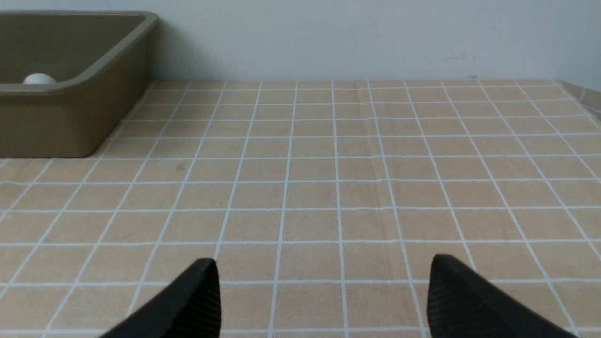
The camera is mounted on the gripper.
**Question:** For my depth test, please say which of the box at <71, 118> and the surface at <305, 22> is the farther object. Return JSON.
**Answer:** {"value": "surface at <305, 22>"}

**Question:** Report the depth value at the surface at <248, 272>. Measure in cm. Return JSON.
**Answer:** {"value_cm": 31.1}

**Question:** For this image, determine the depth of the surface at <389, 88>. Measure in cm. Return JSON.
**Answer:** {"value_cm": 55.4}

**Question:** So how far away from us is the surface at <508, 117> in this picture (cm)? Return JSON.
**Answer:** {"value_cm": 48.8}

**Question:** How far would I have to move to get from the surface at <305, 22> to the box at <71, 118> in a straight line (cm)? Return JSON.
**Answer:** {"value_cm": 29.2}

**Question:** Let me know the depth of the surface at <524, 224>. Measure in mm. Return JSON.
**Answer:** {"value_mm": 347}

